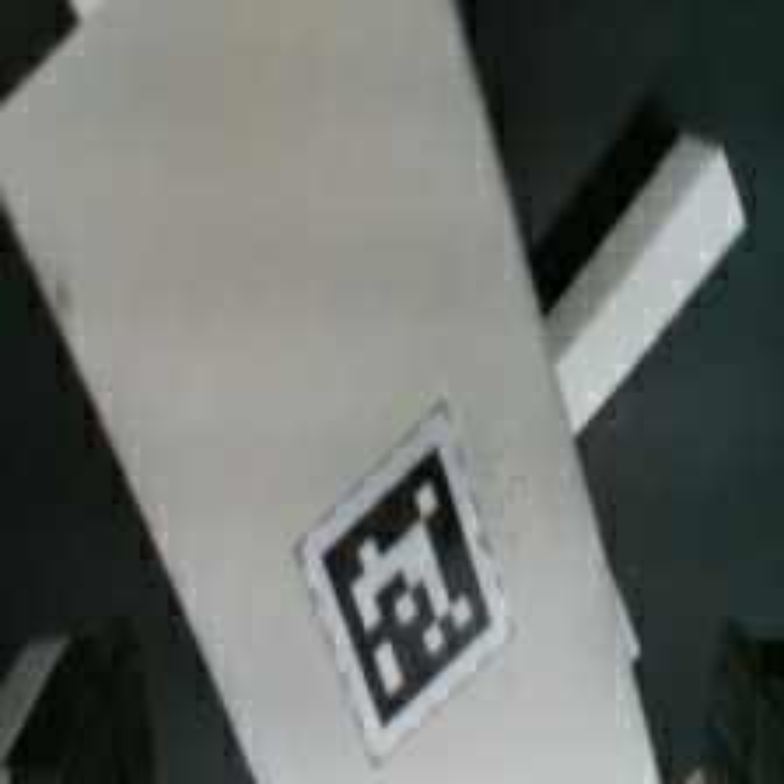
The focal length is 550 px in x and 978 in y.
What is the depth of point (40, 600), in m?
0.270
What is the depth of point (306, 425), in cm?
8.2
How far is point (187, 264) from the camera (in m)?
0.077
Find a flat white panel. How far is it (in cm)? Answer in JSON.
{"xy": [246, 316], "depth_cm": 7.9}
